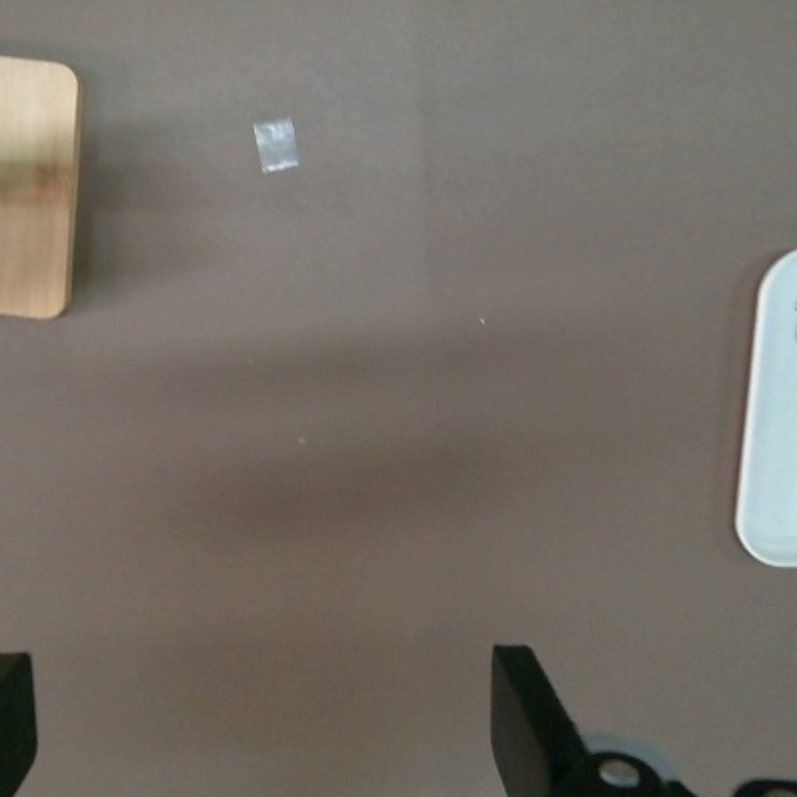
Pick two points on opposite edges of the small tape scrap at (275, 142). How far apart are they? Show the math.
Actual span ≈ 3.1 cm
Opposite edges: (272, 122), (281, 171)
Apparent span = √((281 − 272)² + (171 − 122)²) = 50 px
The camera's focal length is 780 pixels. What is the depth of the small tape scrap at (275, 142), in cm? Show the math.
Depth = focal length × actual span / apparent span = 780 × 3.1 / 50 = 48.4 cm
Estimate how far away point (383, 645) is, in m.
0.555
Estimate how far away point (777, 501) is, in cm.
52.7
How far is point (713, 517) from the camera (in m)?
0.533
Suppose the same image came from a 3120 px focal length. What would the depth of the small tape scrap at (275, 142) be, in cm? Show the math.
Depth = focal length × actual span / apparent span = 3120 × 3.1 / 50 = 193.4 cm
